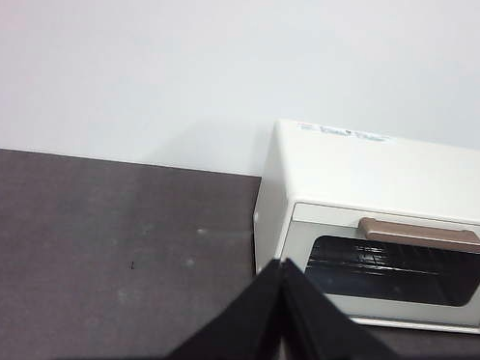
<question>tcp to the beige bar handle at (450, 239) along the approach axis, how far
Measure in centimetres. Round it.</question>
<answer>31cm.</answer>
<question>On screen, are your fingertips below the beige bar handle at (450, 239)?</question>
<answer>Yes.</answer>
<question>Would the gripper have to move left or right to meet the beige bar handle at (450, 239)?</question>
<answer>Right.</answer>
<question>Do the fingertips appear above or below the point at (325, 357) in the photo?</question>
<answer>Above.</answer>
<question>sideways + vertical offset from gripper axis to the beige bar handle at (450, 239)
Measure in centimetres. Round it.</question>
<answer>18cm right, then 14cm down.</answer>
